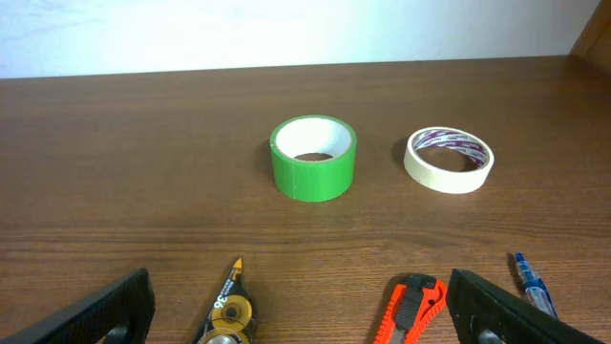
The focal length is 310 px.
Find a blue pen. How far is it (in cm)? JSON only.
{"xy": [536, 290], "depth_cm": 23.4}
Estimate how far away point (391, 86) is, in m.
0.520
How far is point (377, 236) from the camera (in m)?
0.287
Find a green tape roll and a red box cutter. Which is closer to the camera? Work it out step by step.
Green tape roll: pixel (310, 181), depth ≈ 30.4 cm
Red box cutter: pixel (416, 302), depth ≈ 22.6 cm
Depths: 22.6 < 30.4
Closer: red box cutter
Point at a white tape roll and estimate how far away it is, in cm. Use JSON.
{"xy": [449, 182], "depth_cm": 31.8}
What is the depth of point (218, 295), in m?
0.248
